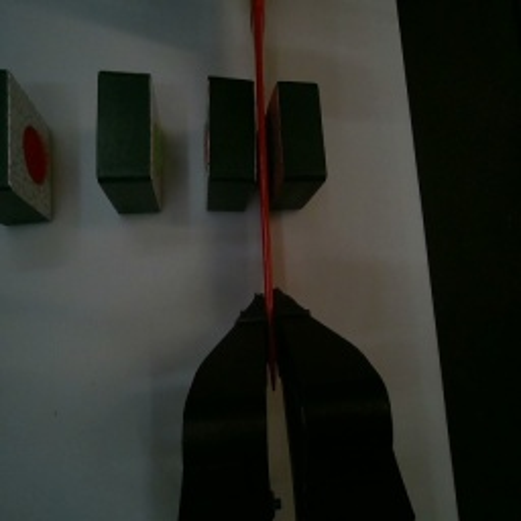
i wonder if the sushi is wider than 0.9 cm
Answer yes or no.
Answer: Yes
